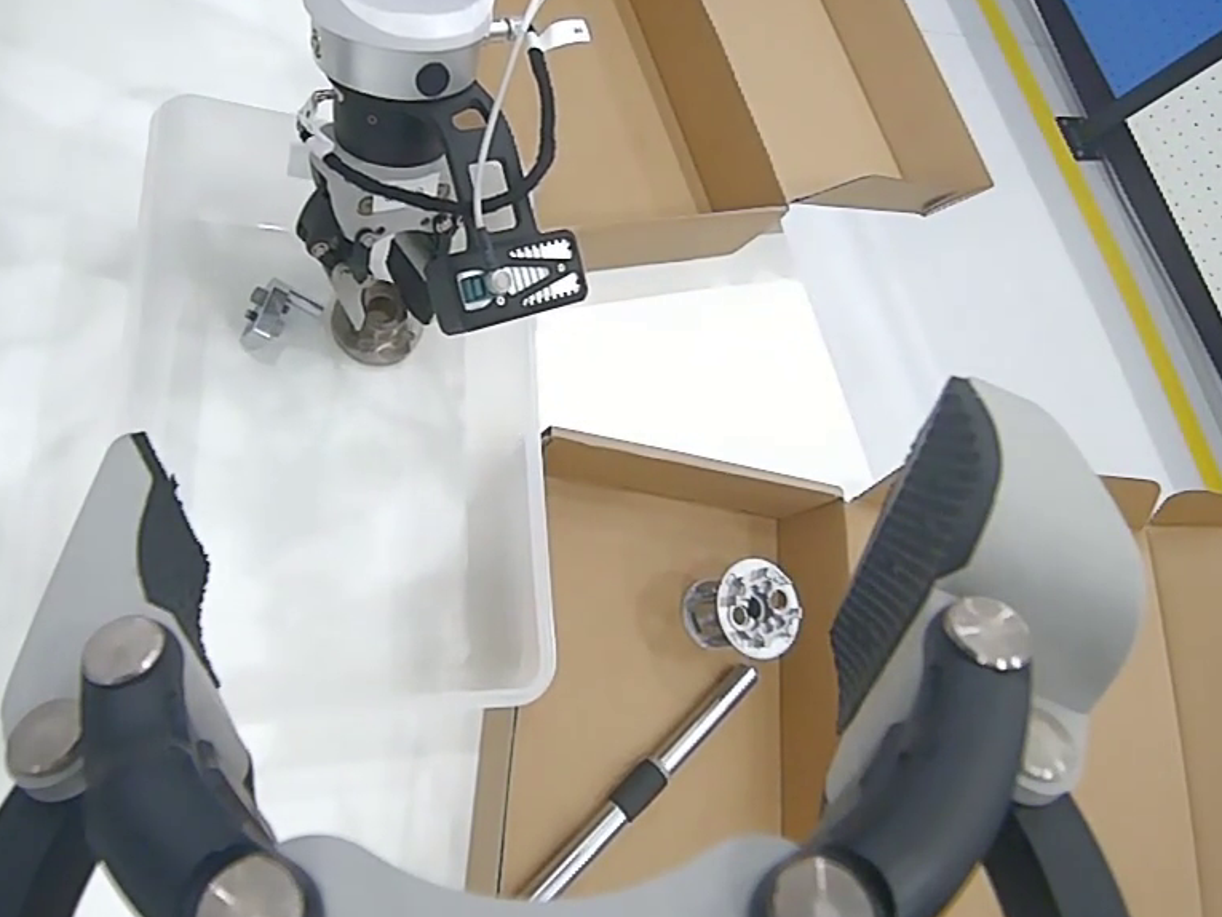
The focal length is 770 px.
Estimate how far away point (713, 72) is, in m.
0.61
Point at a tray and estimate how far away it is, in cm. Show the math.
Pixel: (365, 512)
Edges: (128, 416), (536, 389)
Span in the image = √((536 - 128)² + (416 - 389)²) = 409 px
Real span ≈ 21.6 cm
Depth = focal length × real span / span in the image = 770 × 21.6 / 409 = 40.7 cm
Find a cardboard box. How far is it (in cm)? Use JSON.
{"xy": [756, 72], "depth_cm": 63.8}
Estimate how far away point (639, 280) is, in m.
0.57
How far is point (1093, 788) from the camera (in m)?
0.43
